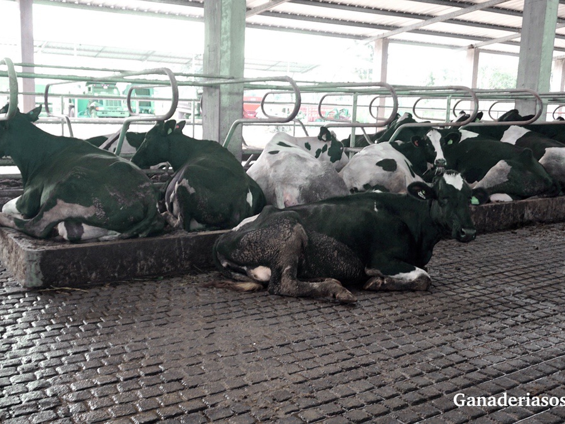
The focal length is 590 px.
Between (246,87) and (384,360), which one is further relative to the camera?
(246,87)

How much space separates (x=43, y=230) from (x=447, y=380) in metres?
3.14

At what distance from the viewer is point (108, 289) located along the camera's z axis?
4141 millimetres

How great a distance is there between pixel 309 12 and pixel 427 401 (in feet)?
62.1

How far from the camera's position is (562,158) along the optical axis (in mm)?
8271

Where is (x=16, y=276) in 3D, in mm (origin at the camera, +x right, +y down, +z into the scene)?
(-1926, 464, 4177)

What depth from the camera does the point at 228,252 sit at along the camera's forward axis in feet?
14.4

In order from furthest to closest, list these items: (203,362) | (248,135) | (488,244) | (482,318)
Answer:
(248,135)
(488,244)
(482,318)
(203,362)

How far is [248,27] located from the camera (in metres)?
21.1

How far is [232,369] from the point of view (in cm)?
297

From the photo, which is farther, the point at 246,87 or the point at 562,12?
the point at 562,12

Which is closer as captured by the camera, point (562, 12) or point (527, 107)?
point (527, 107)

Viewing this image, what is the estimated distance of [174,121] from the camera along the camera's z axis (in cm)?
632

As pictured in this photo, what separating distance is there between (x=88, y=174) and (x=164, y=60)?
25.0m

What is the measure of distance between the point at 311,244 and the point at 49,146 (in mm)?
2673

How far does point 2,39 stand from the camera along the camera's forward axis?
2337 centimetres

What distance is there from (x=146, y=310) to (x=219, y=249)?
35.1 inches

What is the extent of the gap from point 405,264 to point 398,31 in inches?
783

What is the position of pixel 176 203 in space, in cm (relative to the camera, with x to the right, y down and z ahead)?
(-96, -8, 528)

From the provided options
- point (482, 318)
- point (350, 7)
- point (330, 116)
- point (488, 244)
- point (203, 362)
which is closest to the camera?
point (203, 362)

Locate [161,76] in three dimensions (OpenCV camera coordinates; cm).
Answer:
(-469, -523, 2250)

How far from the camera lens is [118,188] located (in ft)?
15.3

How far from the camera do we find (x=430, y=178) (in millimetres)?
7393
